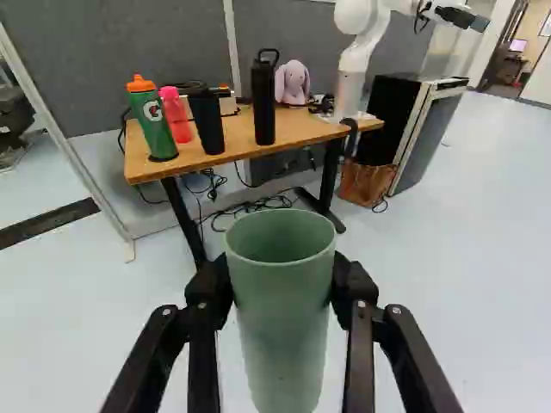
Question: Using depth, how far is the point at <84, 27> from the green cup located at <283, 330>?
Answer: approx 50.0 inches

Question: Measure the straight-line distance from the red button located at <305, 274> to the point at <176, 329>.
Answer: I don't see a red button.

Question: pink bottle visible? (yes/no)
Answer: yes

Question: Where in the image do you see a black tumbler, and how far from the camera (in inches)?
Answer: <207, 121>, 25.0 inches

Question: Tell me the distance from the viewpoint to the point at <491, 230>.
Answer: I'd estimate 56.7 inches.

